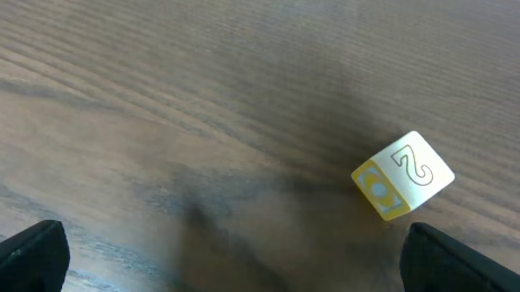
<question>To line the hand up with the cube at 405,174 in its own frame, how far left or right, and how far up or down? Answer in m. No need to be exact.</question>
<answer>Right by 0.08 m, down by 0.03 m.</answer>
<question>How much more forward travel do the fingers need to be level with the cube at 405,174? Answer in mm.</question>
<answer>~71 mm.</answer>
